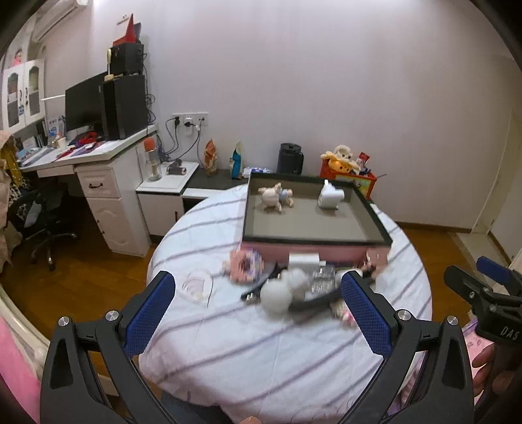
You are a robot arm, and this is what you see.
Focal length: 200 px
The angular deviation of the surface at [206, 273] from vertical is 90°.
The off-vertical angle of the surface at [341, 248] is 6°.
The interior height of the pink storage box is 5.2 cm.
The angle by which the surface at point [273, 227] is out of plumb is 89°.
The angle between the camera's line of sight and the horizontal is 36°.
